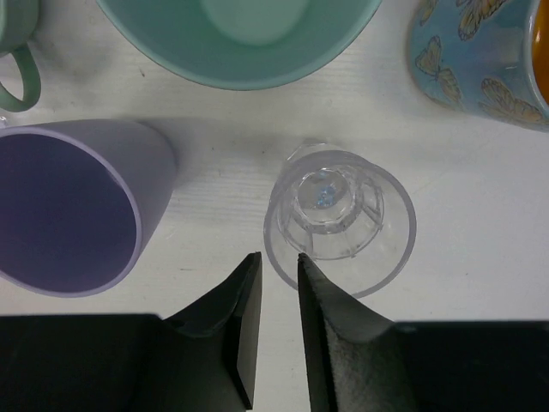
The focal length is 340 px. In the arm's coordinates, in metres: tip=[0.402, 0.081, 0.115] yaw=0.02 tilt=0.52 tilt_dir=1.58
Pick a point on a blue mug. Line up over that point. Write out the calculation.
Blue mug: at (469, 46)
Where the gripper would land: (278, 186)
Gap right in the picture ~ 0.082 m
Gap up in the picture ~ 0.084 m
Picture right, in the arm's axes = (cos(yaw), sin(yaw)) = (cos(0.02), sin(0.02)) = (1.000, 0.020)
Picture up, in the arm's axes = (-sin(yaw), cos(yaw)) = (-0.020, 1.000)
Move = gap right * picture right + gap up * picture up = 0.082 * (1.000, 0.020) + 0.084 * (-0.020, 1.000) = (0.080, 0.086) m
New position = tip + move = (0.402, 0.081) + (0.080, 0.086) = (0.482, 0.167) m
Distance to move = sqrt(0.080**2 + 0.086**2) = 0.117 m
Lined up already (within 0.02 m)? 0.117 >= 0.02, so no
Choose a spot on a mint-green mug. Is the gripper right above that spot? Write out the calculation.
Mint-green mug: at (20, 23)
Where the gripper would land: (278, 186)
Gap right in the picture ~ -0.131 m
Gap up in the picture ~ 0.099 m
Picture right, in the arm's axes = (cos(yaw), sin(yaw)) = (cos(0.02), sin(0.02)) = (1.000, 0.020)
Picture up, in the arm's axes = (-sin(yaw), cos(yaw)) = (-0.020, 1.000)
Move = gap right * picture right + gap up * picture up = -0.131 * (1.000, 0.020) + 0.099 * (-0.020, 1.000) = (-0.133, 0.096) m
New position = tip + move = (0.402, 0.081) + (-0.133, 0.096) = (0.269, 0.177) m
Distance to move = sqrt((-0.133)**2 + 0.096**2) = 0.164 m
Lined up (within 0.02 m)? 0.164 >= 0.02, so no
